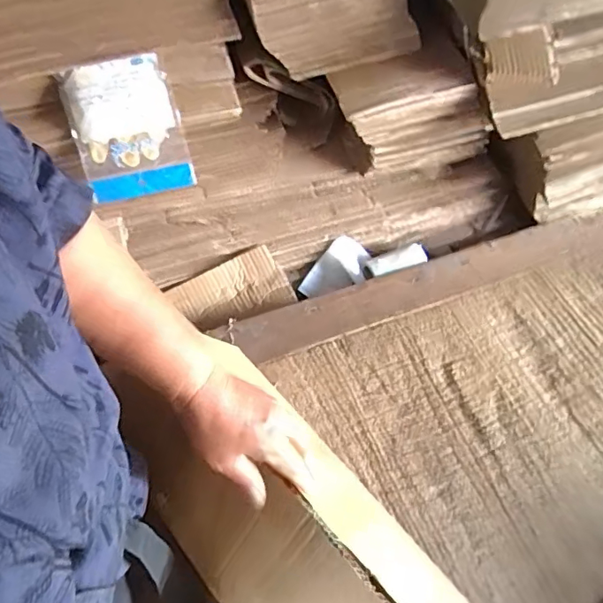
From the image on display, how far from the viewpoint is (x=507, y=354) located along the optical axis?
0.775 meters

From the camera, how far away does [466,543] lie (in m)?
0.630

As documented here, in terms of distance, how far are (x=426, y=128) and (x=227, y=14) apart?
32.9 cm

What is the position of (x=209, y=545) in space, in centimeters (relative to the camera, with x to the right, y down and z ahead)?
(-10.0, 26.5, 55.2)

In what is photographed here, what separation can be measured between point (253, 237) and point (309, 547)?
511mm

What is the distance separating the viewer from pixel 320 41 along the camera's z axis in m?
0.679

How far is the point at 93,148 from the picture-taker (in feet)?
2.226

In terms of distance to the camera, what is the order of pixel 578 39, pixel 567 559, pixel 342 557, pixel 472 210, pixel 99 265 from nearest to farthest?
pixel 99 265, pixel 342 557, pixel 567 559, pixel 578 39, pixel 472 210

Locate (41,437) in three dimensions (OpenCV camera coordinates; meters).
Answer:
(-0.107, 0.056, 0.210)

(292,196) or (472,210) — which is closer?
(292,196)

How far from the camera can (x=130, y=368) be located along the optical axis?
392 millimetres

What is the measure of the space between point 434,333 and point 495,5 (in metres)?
0.445

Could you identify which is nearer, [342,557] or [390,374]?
[342,557]

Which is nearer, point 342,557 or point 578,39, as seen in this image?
point 342,557

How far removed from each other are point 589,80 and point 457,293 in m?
0.356

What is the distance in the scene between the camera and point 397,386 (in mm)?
750

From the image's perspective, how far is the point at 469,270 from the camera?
0.867m

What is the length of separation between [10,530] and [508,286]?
2.647ft

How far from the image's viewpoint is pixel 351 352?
775 mm

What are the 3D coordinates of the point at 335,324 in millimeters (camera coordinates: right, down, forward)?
(54, 37, 807)

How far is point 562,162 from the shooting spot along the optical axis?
79.9cm

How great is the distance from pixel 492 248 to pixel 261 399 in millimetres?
597

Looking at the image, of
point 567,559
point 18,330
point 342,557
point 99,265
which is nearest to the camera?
point 18,330
